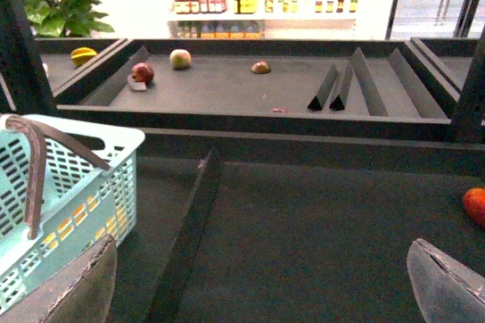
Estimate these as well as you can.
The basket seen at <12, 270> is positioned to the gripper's left.
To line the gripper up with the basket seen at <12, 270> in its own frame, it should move 0.241 m left and 0.208 m down.
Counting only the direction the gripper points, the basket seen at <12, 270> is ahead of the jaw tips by 0.191 m.
